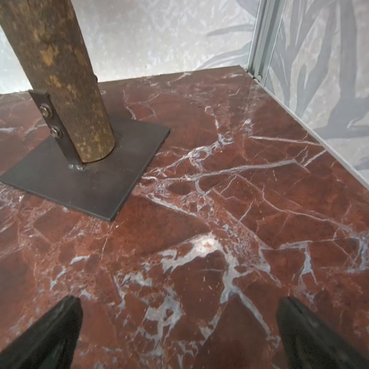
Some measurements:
| the dark base plate at <88, 182> side-to-side offset from the jaws | Left by 9.8 centimeters. |
| the dark base plate at <88, 182> approach depth from the gripper tips | 13.5 centimeters. |
